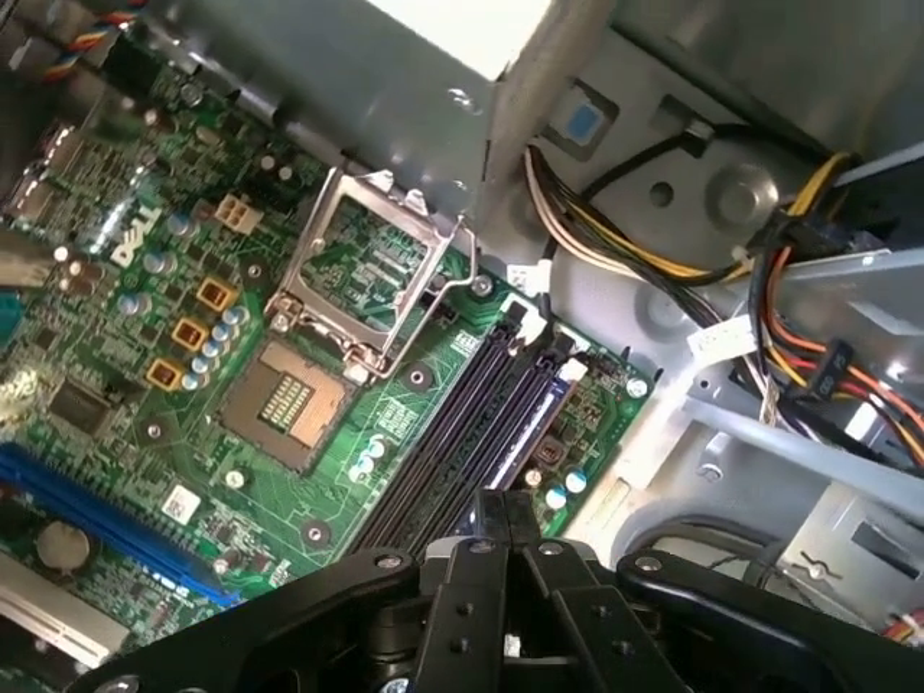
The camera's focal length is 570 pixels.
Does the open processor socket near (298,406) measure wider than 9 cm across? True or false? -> False
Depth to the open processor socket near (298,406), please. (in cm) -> 22.3 cm
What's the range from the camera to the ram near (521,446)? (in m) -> 0.210 m
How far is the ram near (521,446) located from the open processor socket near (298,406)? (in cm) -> 8.8 cm
